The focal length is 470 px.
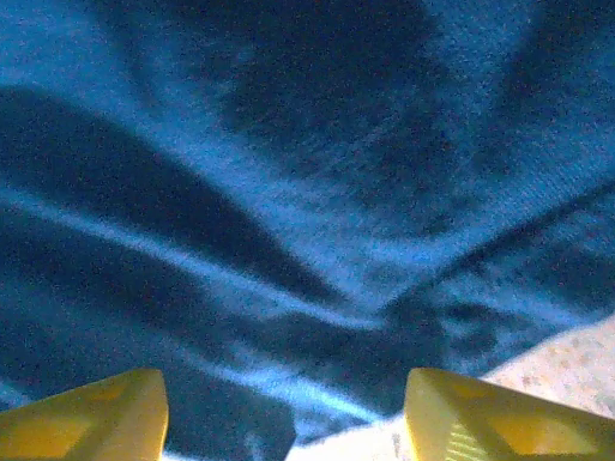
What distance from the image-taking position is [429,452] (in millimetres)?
84

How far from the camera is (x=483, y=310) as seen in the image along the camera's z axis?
10.5cm

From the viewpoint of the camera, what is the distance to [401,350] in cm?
11.6

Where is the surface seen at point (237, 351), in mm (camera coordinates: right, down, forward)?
(-18, 32, 123)

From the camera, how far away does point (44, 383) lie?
12.7cm

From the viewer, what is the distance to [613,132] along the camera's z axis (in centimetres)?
8.2

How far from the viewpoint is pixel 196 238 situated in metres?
0.104

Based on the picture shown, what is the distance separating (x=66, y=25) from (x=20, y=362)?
3.62 inches

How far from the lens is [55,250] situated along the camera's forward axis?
0.364 feet

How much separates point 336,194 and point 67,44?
2.31 inches

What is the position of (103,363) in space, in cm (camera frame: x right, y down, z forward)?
(-5.6, 3.7, 12.6)

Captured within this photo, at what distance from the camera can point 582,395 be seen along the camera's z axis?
0.118 m

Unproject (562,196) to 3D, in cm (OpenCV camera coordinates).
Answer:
(4.8, -0.6, 9.0)

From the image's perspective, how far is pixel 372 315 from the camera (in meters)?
0.111

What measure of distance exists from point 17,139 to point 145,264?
3.9 centimetres

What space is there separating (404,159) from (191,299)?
6.2cm

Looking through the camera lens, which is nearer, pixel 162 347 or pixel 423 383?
pixel 423 383

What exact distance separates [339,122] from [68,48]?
5.3 cm

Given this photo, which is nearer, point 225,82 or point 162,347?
point 225,82

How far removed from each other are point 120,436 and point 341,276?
5.4cm

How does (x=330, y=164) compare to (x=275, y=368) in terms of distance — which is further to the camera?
(x=275, y=368)

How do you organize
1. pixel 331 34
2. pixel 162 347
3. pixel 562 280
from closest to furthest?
pixel 331 34, pixel 562 280, pixel 162 347

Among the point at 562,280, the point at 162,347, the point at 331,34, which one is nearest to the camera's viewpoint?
the point at 331,34
